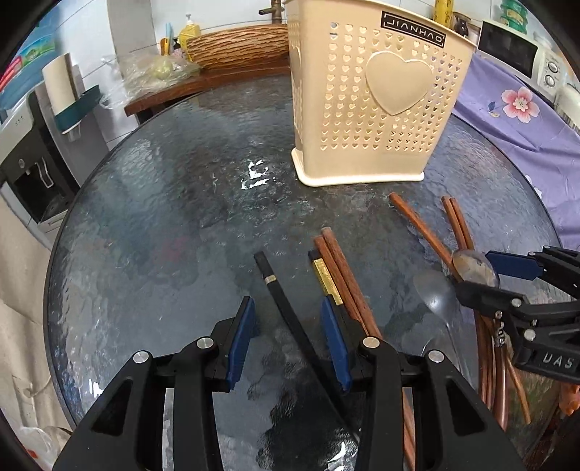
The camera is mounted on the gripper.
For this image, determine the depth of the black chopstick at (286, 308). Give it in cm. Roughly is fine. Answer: 13cm
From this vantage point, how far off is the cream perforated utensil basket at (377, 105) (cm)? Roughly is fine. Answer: 13cm
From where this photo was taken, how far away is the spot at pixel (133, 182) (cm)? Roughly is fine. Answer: 21cm
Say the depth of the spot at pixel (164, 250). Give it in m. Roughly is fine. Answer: 0.15m
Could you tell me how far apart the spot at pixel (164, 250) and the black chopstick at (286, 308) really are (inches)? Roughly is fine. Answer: 4in
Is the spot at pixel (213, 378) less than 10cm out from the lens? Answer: Yes
